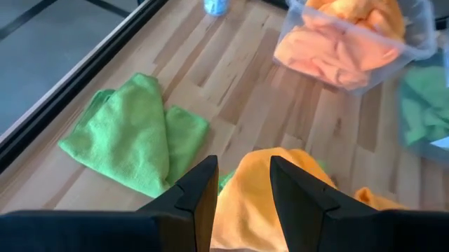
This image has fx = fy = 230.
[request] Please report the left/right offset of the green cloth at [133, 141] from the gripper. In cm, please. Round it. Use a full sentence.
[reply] Relative to the jaws, the side-to-side position of the green cloth at [133, 141] is 15 centimeters left.
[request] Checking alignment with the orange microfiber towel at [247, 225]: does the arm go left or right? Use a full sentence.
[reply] The orange microfiber towel at [247, 225] lies to the gripper's right.
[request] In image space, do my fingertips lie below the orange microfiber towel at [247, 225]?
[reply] No.
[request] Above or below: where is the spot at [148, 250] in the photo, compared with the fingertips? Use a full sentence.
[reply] The spot at [148, 250] appears below the fingertips in the photo.
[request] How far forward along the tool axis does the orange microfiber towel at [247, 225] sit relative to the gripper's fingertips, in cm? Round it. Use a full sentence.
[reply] The axial distance from the jaws to the orange microfiber towel at [247, 225] is 14 centimeters.
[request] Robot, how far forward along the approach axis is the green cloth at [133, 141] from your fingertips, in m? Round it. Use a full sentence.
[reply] Looking down the gripper's axis, the fingertips are behind the green cloth at [133, 141] by 0.22 meters.
